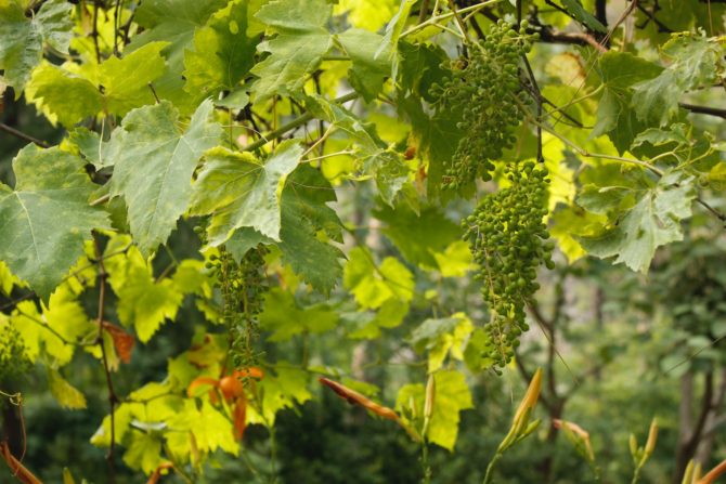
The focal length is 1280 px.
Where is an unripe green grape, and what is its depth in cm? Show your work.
Pixel: (510, 252)
Edge pixels: (495, 369), (519, 164)
Size in pixels = sqrt((519 - 495)^2 + (369 - 164)^2) = 206 px
True size ≈ 17.6 cm
Depth = focal length * true size / size in pixels = 1280 * 17.6 / 206 = 109.4 cm
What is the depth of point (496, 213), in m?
1.10
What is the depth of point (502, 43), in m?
1.10
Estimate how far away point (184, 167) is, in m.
1.06
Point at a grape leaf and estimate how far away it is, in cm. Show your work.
Pixel: (158, 167)
Edge pixels: (139, 247), (174, 108)
Size in pixels = sqrt((174 - 139)^2 + (247 - 108)^2) = 143 px
True size ≈ 12.0 cm
Depth = focal length * true size / size in pixels = 1280 * 12.0 / 143 = 107.4 cm
